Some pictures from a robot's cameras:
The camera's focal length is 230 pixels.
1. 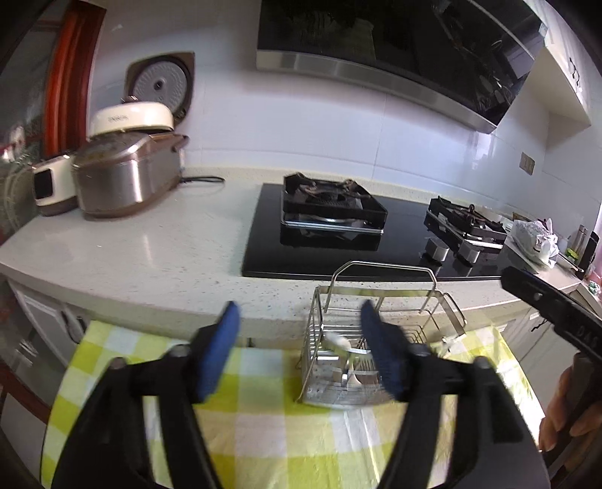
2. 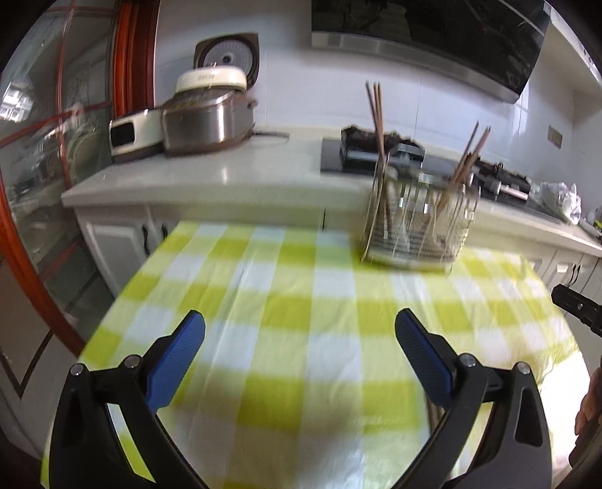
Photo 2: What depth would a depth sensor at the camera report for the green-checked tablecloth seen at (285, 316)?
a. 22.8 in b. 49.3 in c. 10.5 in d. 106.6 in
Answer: c
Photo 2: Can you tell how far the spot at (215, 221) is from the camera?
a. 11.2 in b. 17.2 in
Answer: b
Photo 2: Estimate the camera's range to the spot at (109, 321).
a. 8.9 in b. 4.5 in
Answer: a
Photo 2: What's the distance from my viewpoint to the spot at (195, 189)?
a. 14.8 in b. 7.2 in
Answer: a
